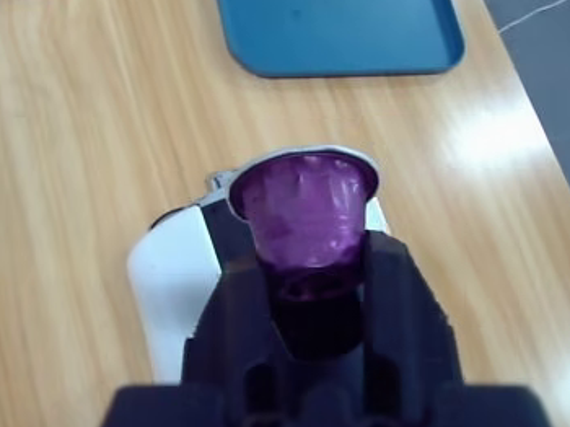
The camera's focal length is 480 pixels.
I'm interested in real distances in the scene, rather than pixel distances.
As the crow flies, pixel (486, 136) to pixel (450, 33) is 11 cm.
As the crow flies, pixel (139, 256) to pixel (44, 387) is 21 cm.
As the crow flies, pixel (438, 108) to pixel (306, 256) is 42 cm.
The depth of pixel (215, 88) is 43 cm.
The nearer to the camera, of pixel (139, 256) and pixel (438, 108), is pixel (139, 256).
